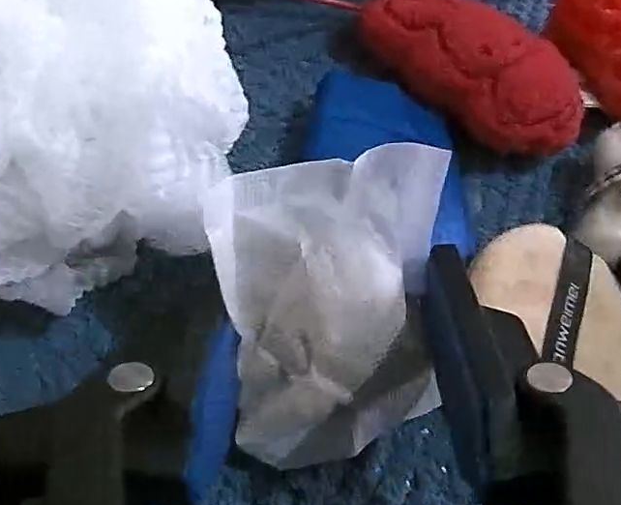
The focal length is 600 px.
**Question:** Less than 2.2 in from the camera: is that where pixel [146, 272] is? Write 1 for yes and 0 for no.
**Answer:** 0

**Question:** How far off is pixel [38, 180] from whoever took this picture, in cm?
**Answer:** I'd estimate 7.8 cm.

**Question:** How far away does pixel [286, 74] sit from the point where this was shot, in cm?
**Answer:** It's 16.2 cm away.

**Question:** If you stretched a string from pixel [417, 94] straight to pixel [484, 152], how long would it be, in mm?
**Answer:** I get 26 mm.

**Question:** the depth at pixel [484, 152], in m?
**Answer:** It's about 0.165 m away.

